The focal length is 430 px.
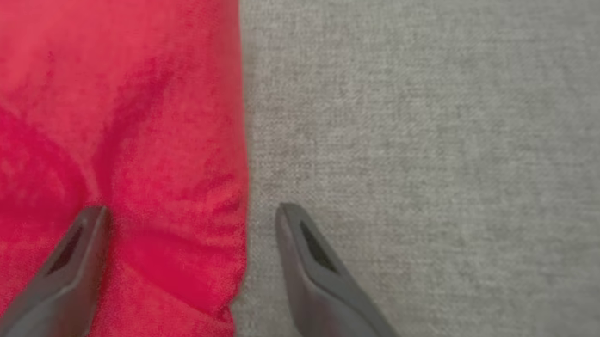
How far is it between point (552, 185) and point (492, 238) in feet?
0.06

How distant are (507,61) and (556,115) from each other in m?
0.02

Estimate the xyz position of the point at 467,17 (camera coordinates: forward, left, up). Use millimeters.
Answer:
(135, -46, 43)

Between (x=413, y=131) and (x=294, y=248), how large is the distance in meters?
0.04

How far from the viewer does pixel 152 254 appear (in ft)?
0.31

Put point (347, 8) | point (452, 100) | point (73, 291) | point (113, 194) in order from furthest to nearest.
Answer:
point (347, 8) > point (452, 100) > point (113, 194) > point (73, 291)

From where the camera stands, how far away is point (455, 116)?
11.7 cm

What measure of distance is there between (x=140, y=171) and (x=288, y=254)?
0.129 ft

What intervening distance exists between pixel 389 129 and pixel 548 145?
0.04m

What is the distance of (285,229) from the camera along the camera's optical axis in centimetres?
9.8

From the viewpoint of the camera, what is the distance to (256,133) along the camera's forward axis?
0.12m

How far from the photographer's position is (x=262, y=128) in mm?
116

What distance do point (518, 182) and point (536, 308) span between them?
0.094 feet

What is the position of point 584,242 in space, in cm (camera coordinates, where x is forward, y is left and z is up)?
(10.0, -5.9, -1.6)

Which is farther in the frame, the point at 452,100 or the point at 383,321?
the point at 452,100

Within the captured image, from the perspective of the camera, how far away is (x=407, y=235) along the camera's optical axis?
0.331 ft

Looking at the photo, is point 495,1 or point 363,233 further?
point 495,1

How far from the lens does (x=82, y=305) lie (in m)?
0.08

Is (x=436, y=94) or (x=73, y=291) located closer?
(x=73, y=291)

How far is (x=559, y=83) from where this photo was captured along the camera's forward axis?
0.12 m

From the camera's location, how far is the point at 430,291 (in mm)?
95

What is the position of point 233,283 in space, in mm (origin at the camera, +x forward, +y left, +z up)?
(95, 15, -27)

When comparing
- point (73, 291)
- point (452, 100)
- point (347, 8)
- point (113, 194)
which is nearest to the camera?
point (73, 291)
